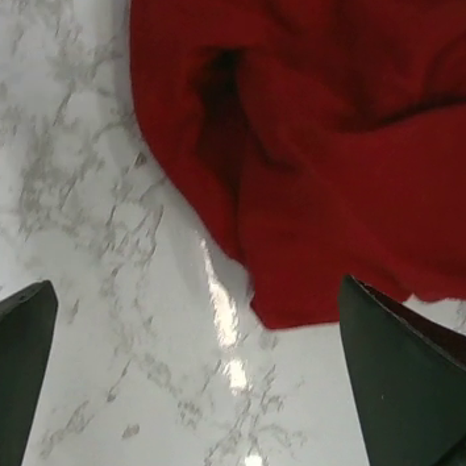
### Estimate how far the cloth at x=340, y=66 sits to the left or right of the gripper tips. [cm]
right: 7.1

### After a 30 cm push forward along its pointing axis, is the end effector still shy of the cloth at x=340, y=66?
nope

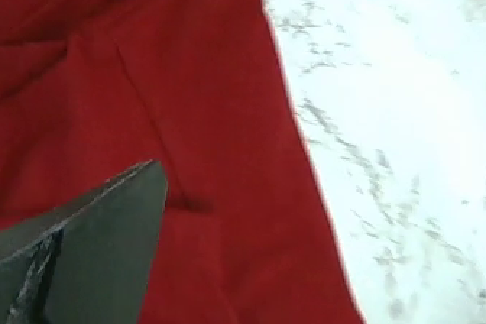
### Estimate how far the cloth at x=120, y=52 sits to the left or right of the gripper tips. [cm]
left: 9.6

